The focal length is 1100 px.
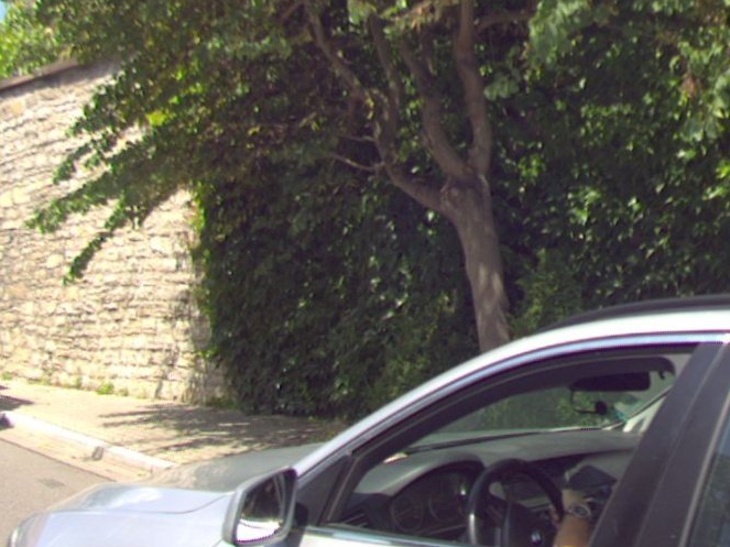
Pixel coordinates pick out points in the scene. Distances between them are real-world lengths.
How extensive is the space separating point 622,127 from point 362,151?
287 centimetres

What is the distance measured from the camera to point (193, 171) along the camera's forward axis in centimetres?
999

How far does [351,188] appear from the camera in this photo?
9725mm

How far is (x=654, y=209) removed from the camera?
8308 millimetres

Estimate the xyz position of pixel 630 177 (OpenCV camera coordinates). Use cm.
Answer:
(210, -74, 846)

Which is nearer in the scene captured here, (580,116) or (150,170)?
(580,116)

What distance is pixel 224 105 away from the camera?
34.4 ft

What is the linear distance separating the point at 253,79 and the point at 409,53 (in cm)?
131

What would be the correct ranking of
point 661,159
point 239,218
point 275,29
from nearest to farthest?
point 661,159 < point 275,29 < point 239,218

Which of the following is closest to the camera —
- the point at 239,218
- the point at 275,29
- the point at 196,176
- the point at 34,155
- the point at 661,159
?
the point at 661,159

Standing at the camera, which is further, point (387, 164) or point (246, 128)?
point (246, 128)

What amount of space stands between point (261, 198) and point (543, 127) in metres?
3.22

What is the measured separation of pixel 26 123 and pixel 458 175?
357 inches

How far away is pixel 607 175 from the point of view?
8.80 m

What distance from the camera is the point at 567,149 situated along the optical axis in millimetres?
8851

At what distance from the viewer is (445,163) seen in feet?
30.0

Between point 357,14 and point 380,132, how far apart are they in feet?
10.7

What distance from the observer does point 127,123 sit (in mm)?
9721

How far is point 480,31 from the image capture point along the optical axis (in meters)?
7.76

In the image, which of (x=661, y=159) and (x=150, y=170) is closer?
(x=661, y=159)

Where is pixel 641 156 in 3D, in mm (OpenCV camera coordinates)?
(2161, -889, 8348)

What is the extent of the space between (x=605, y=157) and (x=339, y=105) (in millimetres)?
3074

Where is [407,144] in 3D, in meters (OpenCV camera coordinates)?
(0.39, -1.06, 9.31)
